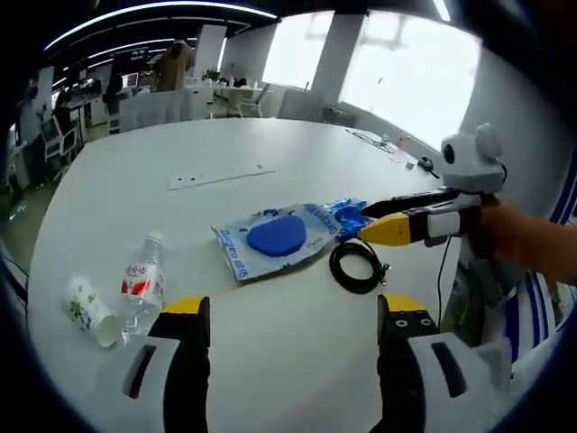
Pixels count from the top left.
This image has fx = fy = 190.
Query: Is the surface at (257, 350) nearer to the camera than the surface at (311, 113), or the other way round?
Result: the surface at (257, 350)
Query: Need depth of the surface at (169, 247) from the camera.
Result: 0.263 metres
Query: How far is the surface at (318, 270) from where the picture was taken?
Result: 0.311 metres
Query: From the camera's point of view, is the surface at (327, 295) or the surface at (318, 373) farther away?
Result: the surface at (327, 295)
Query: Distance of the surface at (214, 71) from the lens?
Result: 2.469 metres
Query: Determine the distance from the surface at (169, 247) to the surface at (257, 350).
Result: 0.212 metres
